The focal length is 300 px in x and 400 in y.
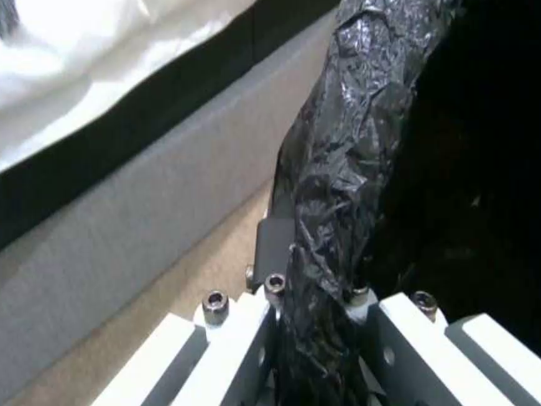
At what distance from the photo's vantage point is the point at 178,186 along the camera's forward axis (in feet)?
1.580

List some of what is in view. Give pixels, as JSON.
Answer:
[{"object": "crinkled liner", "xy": [336, 167]}]

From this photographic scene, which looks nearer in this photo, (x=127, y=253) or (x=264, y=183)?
(x=127, y=253)

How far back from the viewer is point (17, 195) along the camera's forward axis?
30.3 centimetres

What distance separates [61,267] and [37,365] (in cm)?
12.2

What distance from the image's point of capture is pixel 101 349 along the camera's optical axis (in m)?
0.446

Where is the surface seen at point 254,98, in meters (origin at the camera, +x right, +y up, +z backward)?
(-0.030, 0.144, -0.562)

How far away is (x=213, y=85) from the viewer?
1.620ft

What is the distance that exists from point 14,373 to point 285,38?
611 mm

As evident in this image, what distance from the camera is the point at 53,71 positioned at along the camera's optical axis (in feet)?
0.817

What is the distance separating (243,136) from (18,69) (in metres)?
0.365

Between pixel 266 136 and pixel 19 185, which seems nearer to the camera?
pixel 19 185

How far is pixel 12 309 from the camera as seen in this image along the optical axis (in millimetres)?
361

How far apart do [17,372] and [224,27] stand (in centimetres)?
45.7

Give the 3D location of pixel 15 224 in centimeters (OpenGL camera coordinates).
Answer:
(-26.3, -1.6, -31.4)

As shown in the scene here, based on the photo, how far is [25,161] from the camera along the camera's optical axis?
0.296 meters

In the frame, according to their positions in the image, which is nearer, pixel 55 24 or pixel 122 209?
pixel 55 24

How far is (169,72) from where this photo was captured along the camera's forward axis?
0.404m
